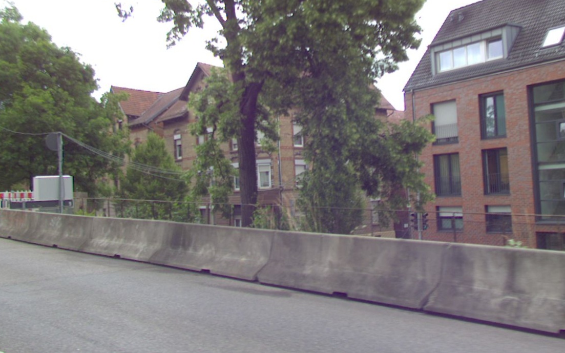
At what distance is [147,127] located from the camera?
168 ft

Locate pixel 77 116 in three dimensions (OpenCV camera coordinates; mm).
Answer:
(-11200, -3233, 28527)

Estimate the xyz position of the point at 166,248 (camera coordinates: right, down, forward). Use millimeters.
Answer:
(-2247, 1354, 10134)

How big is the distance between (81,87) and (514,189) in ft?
80.0

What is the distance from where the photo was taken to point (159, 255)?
10.3 meters

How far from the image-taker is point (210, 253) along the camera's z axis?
9160 mm

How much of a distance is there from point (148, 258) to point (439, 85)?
20917 millimetres

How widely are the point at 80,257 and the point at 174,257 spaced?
354 centimetres

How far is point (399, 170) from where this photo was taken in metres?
12.6

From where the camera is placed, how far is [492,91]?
24.9 meters

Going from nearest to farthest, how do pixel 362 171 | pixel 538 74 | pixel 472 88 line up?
pixel 362 171
pixel 538 74
pixel 472 88

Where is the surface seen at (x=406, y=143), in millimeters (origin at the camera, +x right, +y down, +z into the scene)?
(3153, -804, 12732)

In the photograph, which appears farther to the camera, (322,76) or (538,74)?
(538,74)

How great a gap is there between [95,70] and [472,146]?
2209cm

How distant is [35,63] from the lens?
92.1 feet

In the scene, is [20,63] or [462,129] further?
[20,63]

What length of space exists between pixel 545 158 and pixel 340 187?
1659 centimetres

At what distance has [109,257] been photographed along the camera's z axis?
11.4 m

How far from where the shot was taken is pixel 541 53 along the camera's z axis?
23.2 meters

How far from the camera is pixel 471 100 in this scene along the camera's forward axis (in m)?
25.6

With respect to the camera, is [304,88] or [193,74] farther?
[193,74]

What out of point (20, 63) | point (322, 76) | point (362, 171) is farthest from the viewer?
point (20, 63)

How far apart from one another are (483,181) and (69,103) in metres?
22.7
